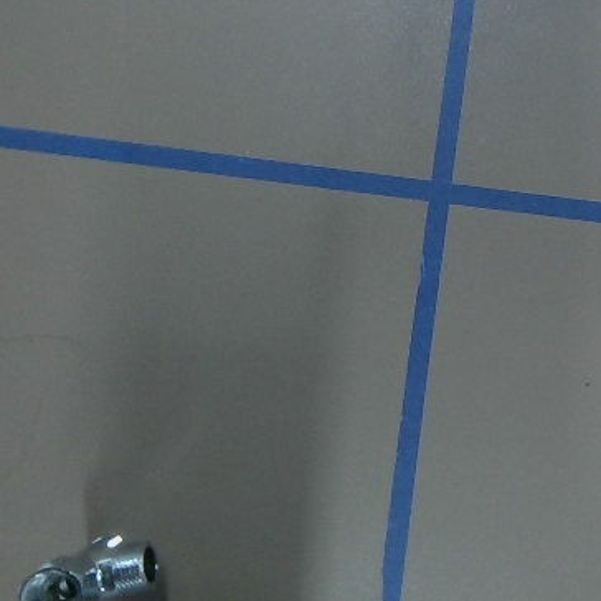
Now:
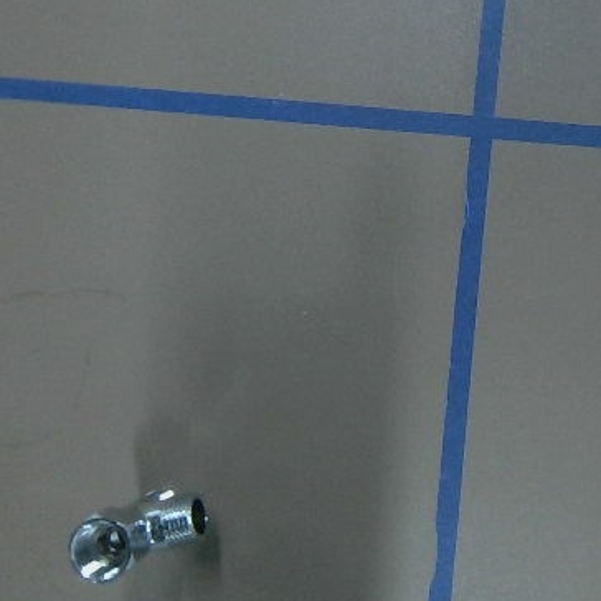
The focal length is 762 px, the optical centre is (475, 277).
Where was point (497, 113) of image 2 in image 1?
[454, 179]
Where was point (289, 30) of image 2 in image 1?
[258, 91]
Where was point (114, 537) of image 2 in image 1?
[63, 585]
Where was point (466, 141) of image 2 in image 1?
[424, 204]
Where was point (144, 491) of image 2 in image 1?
[92, 537]
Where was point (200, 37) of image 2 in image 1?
[169, 93]
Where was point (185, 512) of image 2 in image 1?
[137, 560]
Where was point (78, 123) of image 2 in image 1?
[42, 170]
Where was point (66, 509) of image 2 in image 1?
[13, 555]
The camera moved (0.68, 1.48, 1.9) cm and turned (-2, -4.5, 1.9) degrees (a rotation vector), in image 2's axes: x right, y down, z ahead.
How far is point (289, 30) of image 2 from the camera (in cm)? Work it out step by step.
Match in image 1: (258, 91)
Lens distortion: small
Corrected for the turn = (258, 91) rotated by (2, 4.5, -1.9) degrees = (313, 73)
Parallax in y = 73 - 30 = 43 px
Pixels from centre = 73 - 277 = -204 px
Depth = (focal length * move down - pixels from centre * move ahead) / parallax = (762 * 1.48 - (-204) * 1.9) / 43 = (1127.76 - (-387.6)) / 43 = 1515.36 / 43 = 35.2 cm
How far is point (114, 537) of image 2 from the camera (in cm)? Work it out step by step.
Match in image 1: (63, 585)
Lens distortion: small
Corrected for the turn = (63, 585) rotated by (2, 4.5, -1.9) degrees = (151, 556)
Parallax in x = 151 - 114 = 37 px
Pixels from centre = 151 - 475 = -324 px
Depth = (focal length * move right - pixels from centre * move ahead) / parallax = (762 * 0.68 - (-324) * 1.9) / 37 = (518.16 - (-615.6)) / 37 = 1133.76 / 37 = 30.6 cm
